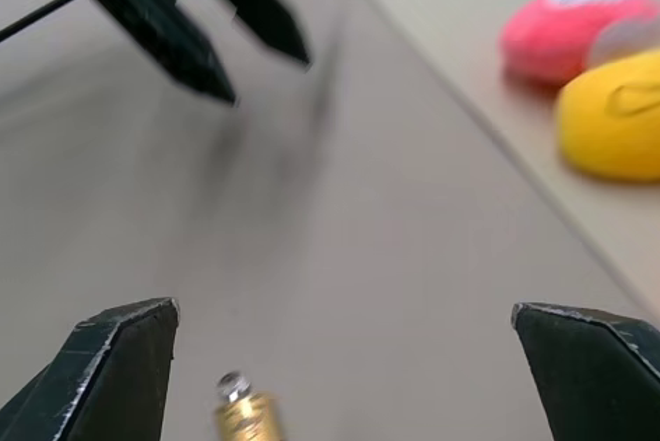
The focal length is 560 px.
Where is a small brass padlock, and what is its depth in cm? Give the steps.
Location: (249, 427)
Opposite edges: (216, 421), (274, 408)
Apparent size = √((274 − 216)² + (421 − 408)²) = 59 px
Physical size ≈ 2.5 cm
Distance = focal length × physical size / apparent size = 560 × 2.5 / 59 = 23.7 cm
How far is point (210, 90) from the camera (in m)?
0.260
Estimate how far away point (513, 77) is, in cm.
37.4
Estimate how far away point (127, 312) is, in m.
0.084
